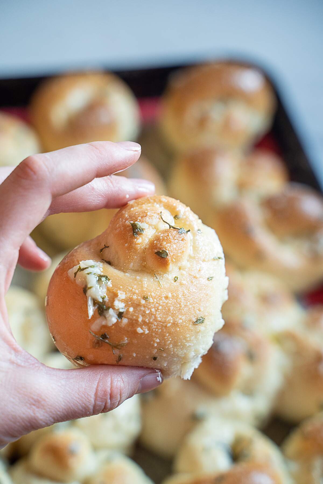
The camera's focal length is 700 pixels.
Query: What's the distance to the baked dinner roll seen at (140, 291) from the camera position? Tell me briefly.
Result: Close to 229mm.
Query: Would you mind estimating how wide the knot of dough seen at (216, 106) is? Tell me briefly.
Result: roughly 61mm
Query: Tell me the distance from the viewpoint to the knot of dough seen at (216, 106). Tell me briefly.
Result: I'd say 509mm.
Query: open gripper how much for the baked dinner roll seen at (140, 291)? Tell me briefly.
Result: Approximately 64mm.
